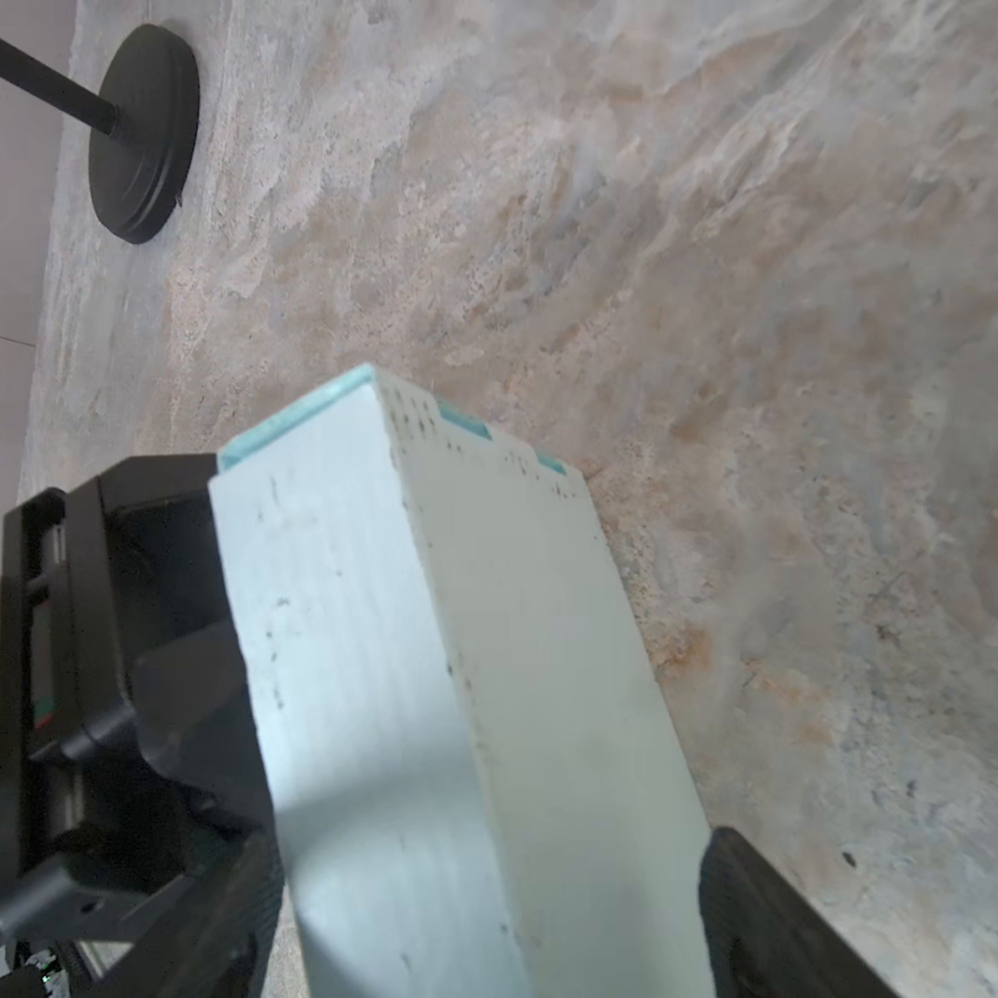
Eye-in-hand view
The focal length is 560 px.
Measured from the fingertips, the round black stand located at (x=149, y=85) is 0.43 m away.
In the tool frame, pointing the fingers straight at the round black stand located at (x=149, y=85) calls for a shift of 0.19 m left and 0.16 m up.
